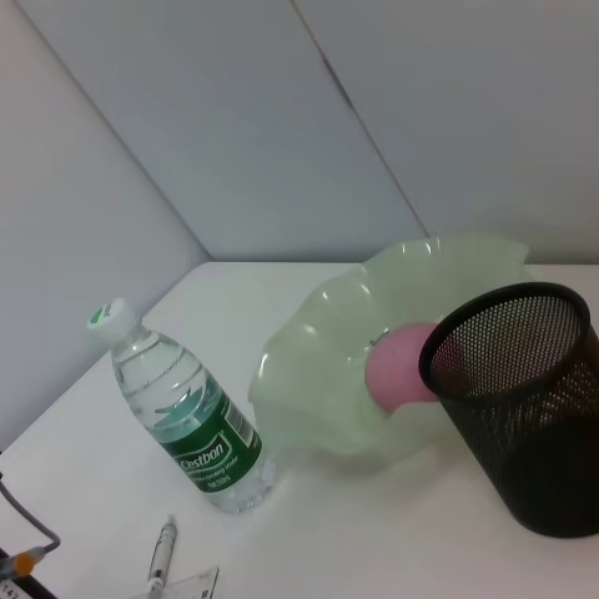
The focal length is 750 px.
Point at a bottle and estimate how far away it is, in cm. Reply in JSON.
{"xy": [170, 392], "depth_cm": 50.7}
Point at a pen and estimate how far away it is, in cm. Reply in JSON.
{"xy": [162, 555], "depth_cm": 55.0}
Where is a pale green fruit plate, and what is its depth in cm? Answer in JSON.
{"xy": [308, 396], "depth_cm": 57.4}
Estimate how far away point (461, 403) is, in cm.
34.8
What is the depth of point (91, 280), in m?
0.97
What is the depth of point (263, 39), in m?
0.63
